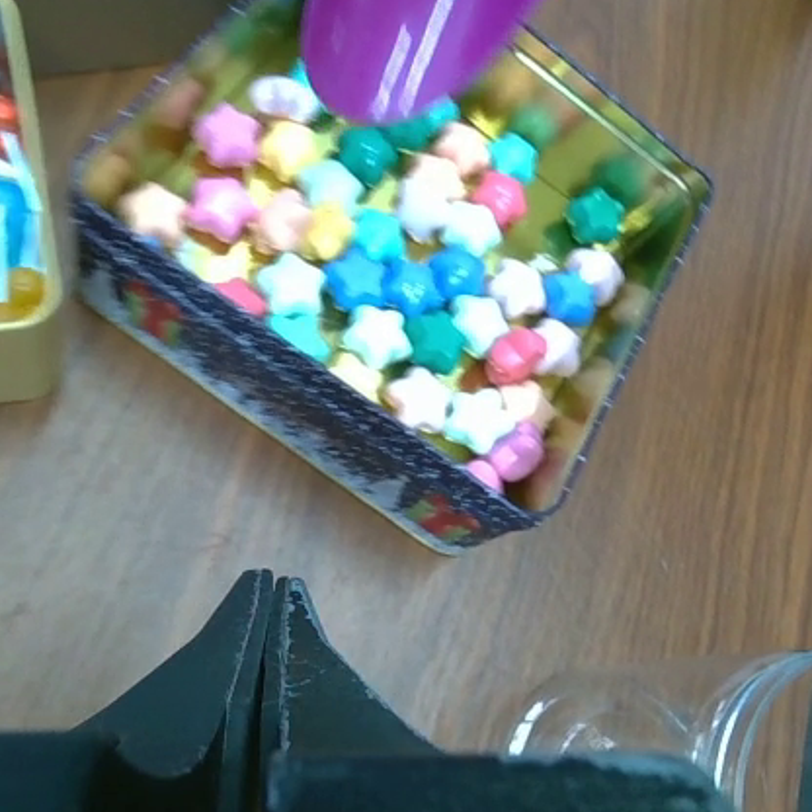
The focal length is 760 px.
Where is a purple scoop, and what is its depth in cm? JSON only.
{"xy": [385, 53], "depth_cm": 19.2}
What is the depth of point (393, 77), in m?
0.19
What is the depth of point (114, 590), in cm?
23.1
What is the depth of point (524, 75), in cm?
29.2
